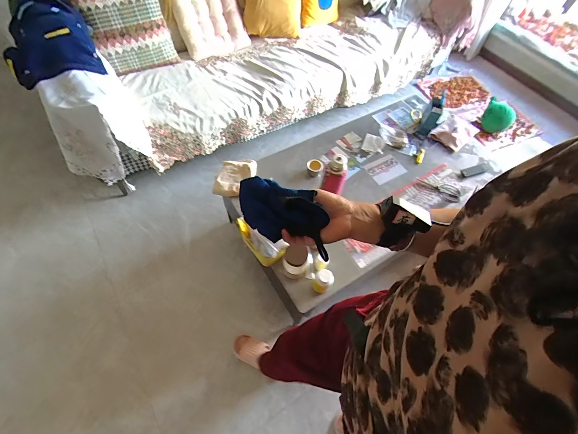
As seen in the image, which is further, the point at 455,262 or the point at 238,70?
the point at 238,70

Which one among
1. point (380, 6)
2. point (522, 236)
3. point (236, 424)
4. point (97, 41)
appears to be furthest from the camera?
point (380, 6)

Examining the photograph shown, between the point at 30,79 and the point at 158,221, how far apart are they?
2.719 ft

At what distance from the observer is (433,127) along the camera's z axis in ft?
4.844

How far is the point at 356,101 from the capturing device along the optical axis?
2.091 m

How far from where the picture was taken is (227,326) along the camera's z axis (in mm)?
1378

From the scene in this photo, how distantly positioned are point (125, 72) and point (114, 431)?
5.841 ft

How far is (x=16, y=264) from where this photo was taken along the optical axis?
1.461 metres

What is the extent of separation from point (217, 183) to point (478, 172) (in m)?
1.249

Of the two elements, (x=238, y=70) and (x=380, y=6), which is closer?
(x=238, y=70)

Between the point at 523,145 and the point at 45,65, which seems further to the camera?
the point at 523,145

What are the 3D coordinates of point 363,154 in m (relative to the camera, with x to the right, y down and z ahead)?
(0.376, -0.313, 1.421)

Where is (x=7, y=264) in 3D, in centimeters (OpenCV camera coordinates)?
(-145.6, 24.3, 146.0)

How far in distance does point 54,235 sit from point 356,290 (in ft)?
5.311

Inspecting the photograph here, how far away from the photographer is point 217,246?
1.573 m

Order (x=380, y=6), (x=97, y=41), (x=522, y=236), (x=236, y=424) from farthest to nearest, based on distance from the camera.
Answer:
1. (x=380, y=6)
2. (x=97, y=41)
3. (x=236, y=424)
4. (x=522, y=236)

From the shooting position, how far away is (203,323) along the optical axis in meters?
1.387

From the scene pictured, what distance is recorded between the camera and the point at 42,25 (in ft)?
4.321

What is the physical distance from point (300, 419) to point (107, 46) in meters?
2.074

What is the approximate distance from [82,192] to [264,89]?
4.166 ft

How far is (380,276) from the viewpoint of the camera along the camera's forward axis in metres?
1.373

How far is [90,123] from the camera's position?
116.8 centimetres

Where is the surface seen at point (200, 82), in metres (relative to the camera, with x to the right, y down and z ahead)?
(-0.520, -0.790, 1.655)
